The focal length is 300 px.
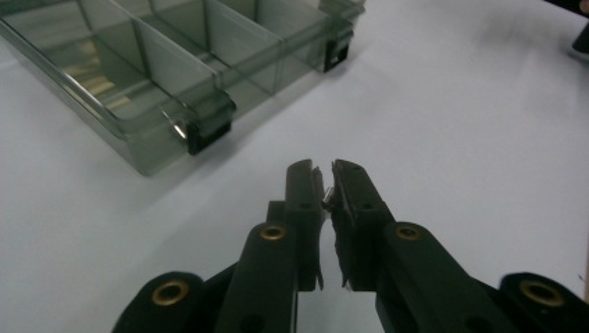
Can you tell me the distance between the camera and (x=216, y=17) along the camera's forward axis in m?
0.19

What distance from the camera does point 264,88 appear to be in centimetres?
18.2

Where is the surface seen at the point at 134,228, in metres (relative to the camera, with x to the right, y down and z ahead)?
(-0.072, 0.027, 0.133)

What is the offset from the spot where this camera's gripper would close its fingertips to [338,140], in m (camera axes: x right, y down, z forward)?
(0.017, -0.024, 0.073)

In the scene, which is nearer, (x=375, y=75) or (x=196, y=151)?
(x=196, y=151)

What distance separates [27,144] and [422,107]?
9.52 inches

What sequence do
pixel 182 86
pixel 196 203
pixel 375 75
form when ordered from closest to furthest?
pixel 196 203, pixel 182 86, pixel 375 75

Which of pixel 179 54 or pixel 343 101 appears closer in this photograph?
pixel 179 54

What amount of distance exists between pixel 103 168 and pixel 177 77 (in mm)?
61

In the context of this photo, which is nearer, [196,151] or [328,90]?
[196,151]

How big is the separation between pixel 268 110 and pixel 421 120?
0.356 feet

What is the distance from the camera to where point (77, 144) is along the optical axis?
0.15 metres

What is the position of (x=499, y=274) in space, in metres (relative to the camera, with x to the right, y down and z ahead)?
(0.103, 0.054, 0.150)

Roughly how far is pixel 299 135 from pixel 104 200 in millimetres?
107

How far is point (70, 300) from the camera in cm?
11.3

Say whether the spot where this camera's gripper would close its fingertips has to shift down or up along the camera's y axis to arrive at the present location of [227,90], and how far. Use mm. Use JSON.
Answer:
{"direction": "up", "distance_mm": 45}

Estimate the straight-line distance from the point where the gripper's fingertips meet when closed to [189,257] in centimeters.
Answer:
6.6

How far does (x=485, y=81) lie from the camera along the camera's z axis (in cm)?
26.0

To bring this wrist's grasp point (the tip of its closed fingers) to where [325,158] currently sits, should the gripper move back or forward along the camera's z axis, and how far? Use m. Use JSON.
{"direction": "forward", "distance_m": 0.063}

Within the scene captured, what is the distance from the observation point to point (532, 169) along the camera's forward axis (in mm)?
201

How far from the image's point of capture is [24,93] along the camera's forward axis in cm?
16.7

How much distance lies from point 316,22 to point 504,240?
165mm

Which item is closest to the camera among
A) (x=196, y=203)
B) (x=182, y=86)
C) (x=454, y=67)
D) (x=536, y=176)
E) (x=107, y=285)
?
(x=107, y=285)

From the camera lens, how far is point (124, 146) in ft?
0.45

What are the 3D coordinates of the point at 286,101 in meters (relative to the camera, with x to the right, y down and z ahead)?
(-0.005, -0.043, 0.200)

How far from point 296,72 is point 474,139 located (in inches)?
5.22

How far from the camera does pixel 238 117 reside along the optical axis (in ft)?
0.59
